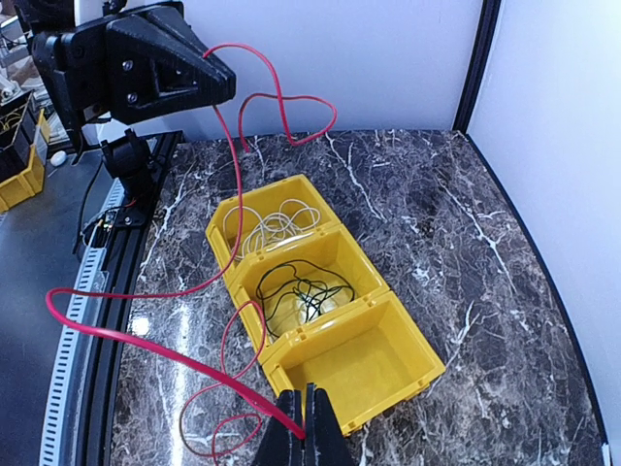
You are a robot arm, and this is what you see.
The 3D distance between point (271, 79) and point (446, 96) comes to seventeen inches.
The range offset of point (414, 80) beyond point (222, 69) is twenty-two inches.
The camera depth at point (271, 79) is twenty-seven inches.
